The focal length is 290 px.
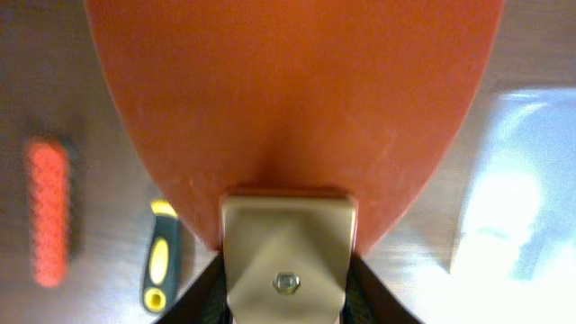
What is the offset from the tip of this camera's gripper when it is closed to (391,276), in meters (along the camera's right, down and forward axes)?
(0.090, 0.065, 0.158)

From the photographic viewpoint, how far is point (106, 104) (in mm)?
214

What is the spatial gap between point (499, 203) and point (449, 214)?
0.131 ft

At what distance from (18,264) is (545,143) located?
0.445m

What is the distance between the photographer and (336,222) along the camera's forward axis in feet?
0.252

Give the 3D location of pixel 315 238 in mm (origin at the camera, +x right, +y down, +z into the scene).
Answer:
(7, 20, 78)

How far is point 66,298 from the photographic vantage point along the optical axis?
0.873ft

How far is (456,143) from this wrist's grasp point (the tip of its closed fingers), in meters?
0.182

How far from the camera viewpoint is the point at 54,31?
0.200 metres

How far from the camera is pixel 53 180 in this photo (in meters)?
0.214

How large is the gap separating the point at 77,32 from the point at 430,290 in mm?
343

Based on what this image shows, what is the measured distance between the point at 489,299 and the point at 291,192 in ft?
0.913

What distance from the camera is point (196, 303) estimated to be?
0.061 metres

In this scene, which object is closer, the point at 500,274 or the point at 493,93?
the point at 493,93

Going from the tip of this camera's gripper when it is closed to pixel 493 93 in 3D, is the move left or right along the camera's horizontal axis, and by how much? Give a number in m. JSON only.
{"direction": "right", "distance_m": 0.146}

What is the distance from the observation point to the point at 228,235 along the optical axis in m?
0.078

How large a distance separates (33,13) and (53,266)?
19.1 centimetres

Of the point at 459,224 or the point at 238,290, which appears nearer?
the point at 238,290

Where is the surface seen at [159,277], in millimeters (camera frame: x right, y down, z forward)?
(-103, 91, 230)

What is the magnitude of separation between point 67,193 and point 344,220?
0.822 ft

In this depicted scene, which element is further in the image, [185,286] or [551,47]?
[185,286]

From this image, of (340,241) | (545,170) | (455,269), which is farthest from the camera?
(455,269)

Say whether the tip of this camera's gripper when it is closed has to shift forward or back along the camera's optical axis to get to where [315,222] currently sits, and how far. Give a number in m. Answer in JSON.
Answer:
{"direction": "back", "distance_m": 0.019}

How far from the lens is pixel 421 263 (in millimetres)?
249

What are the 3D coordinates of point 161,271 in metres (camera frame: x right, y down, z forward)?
(-0.101, 0.086, 0.229)

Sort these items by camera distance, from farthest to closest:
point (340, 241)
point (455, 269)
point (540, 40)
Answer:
1. point (455, 269)
2. point (540, 40)
3. point (340, 241)

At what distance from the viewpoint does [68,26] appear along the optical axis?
19.8 cm
